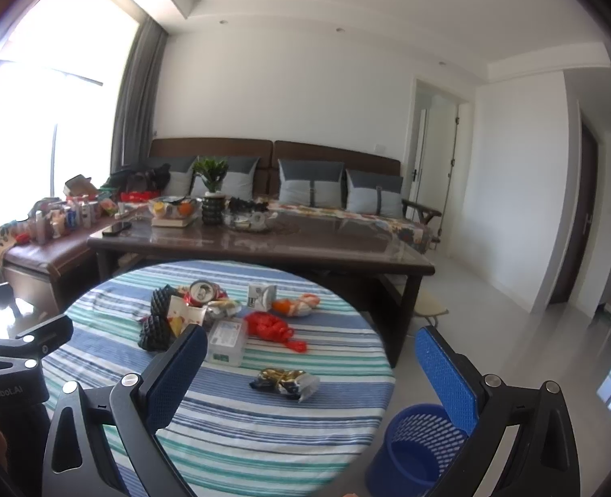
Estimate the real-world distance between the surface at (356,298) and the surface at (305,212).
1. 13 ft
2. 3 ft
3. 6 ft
2
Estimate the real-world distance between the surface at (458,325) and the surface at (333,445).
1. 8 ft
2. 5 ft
2
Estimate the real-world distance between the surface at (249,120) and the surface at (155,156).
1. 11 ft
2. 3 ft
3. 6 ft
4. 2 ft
2
